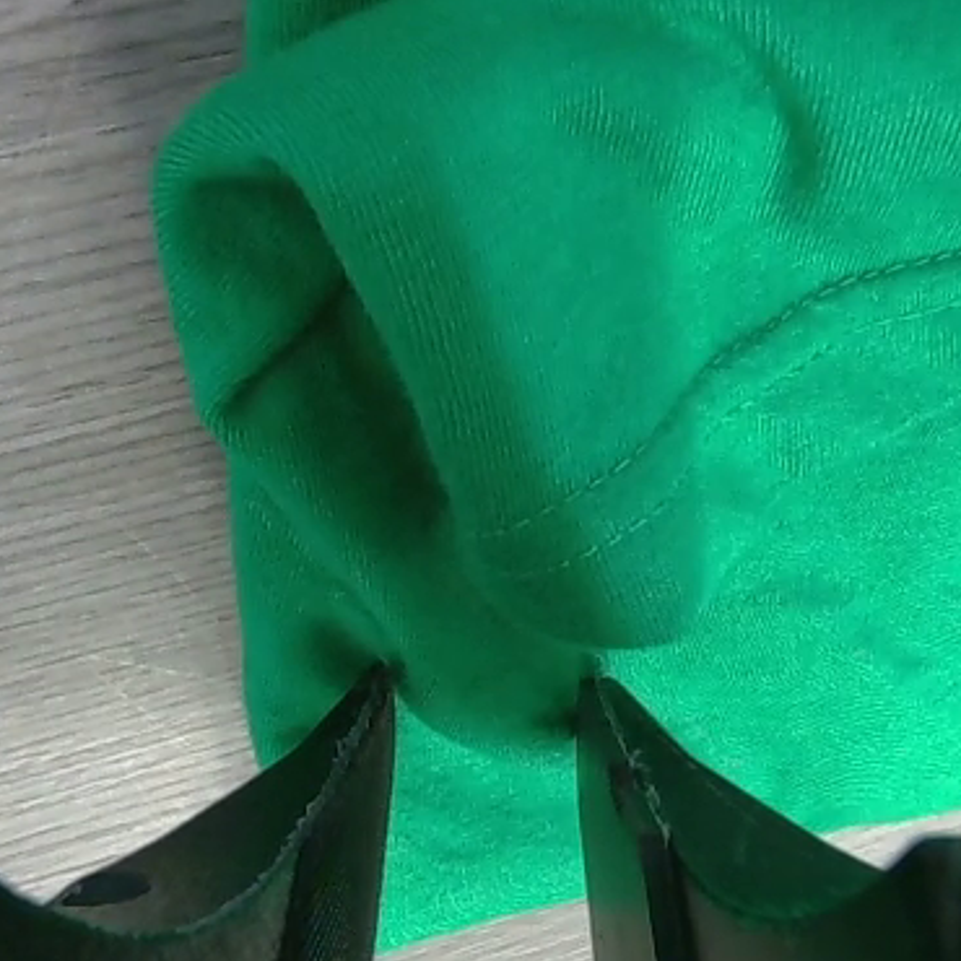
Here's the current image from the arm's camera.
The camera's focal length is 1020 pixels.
> tcp to the green cloth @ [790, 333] along the approach axis, how far
0.019 m
> The green cloth: left or right of the hand?
right
